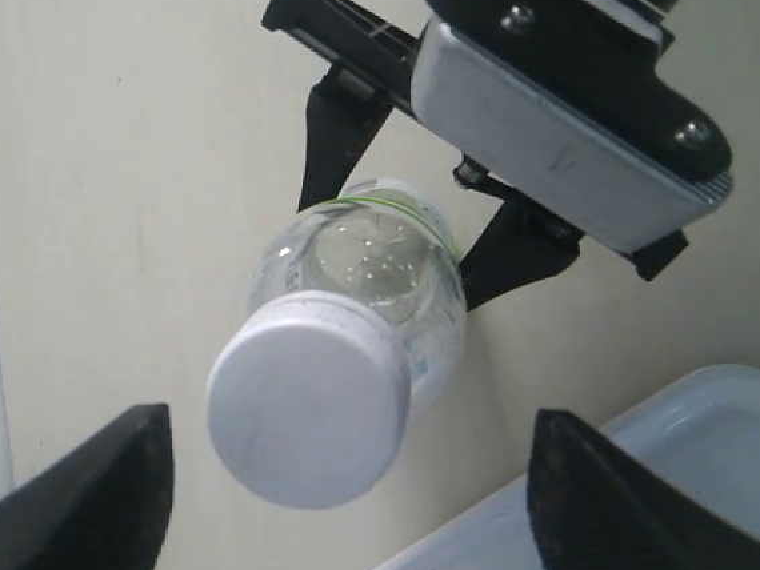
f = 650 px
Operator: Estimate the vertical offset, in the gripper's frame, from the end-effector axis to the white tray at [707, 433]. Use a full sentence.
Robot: In gripper coordinates, the vertical correction needed to align with the white tray at [707, 433] is 3.6 inches down.
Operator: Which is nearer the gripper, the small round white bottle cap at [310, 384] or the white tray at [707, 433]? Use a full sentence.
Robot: Measured against the white tray at [707, 433] and the small round white bottle cap at [310, 384], the gripper tips sit closer to the small round white bottle cap.
